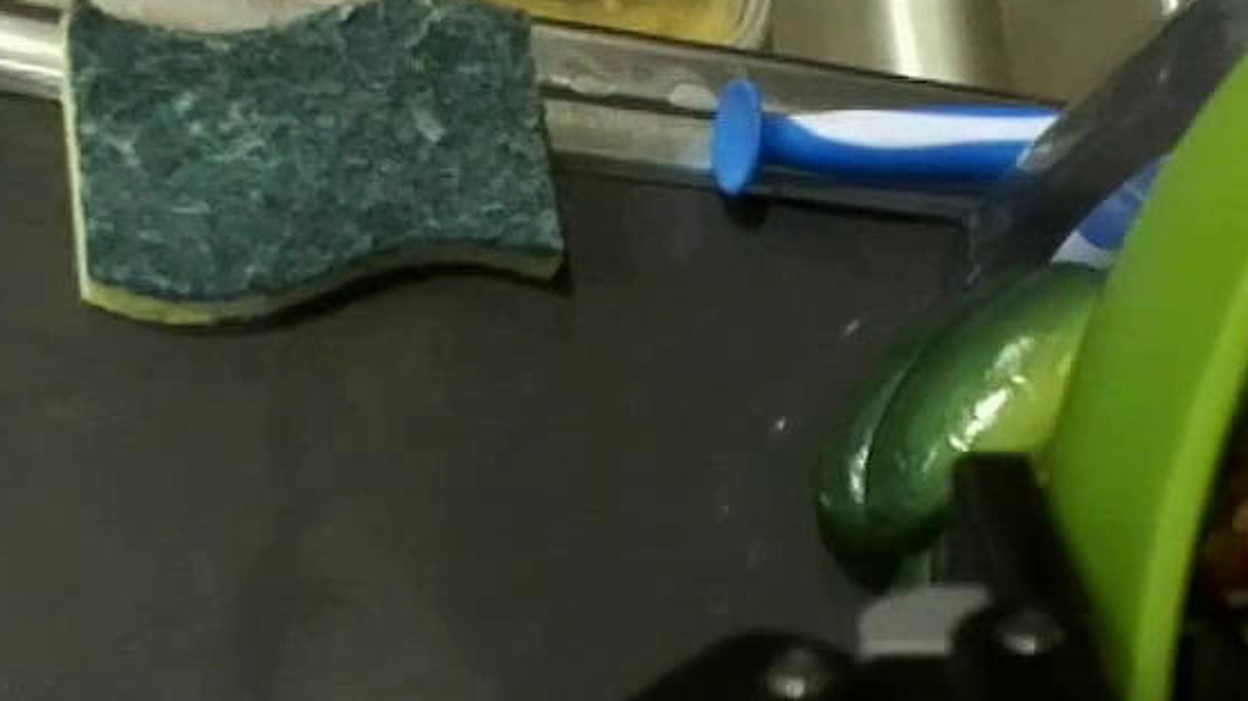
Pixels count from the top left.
Input: Looking at this picture, how long is the sponge?
Output: About 10.6 centimetres, I think.
